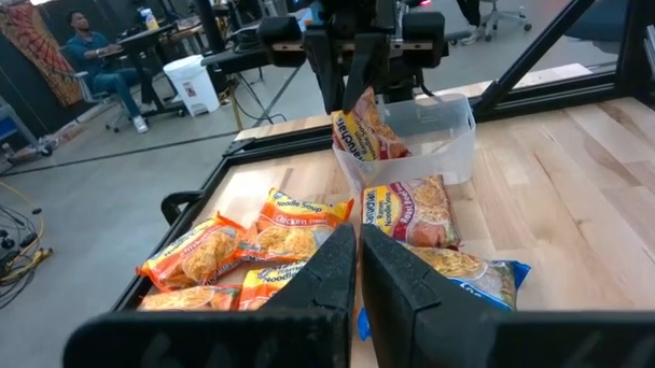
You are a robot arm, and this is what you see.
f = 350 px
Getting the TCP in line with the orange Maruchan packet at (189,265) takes 182 mm to the left and 198 mm down.
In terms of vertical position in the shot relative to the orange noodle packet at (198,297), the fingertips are further up.
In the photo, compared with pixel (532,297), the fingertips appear higher.
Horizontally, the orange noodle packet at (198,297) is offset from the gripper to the left.
